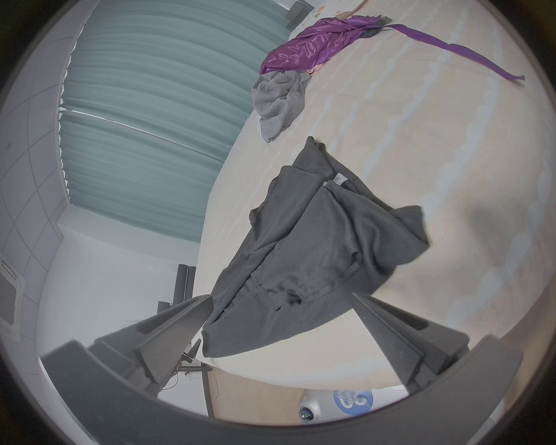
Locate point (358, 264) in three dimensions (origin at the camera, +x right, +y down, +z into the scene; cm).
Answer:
(6.8, 3.4, 11.4)

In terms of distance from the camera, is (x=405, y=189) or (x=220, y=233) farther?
(x=220, y=233)

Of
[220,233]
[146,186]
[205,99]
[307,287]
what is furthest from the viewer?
[146,186]

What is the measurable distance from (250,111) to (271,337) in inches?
67.37

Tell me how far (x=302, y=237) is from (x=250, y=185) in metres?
0.312

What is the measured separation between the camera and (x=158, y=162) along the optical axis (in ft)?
4.578

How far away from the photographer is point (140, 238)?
1881 mm

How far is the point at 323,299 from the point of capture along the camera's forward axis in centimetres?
13.4

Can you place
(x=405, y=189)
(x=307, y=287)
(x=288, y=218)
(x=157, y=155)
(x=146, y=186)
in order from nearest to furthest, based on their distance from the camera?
(x=405, y=189), (x=307, y=287), (x=288, y=218), (x=157, y=155), (x=146, y=186)

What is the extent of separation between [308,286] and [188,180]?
2010 mm

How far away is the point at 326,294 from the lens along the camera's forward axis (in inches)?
5.27

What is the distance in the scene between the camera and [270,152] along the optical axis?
0.380 m

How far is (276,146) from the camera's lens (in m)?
0.355

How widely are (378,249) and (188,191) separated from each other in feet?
7.071

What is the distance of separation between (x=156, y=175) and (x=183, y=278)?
1561mm

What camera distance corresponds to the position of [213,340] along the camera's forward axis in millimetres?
336

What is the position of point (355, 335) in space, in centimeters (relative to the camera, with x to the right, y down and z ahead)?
(6.9, 9.9, 10.3)

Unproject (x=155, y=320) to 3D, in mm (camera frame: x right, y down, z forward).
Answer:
(-54, 44, 47)

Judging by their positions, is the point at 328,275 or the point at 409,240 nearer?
the point at 409,240

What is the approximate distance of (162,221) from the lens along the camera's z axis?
2.023 m

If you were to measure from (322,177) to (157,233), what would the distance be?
2.885m

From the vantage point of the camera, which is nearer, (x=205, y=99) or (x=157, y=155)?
(x=205, y=99)

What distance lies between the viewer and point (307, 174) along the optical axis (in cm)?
19.5
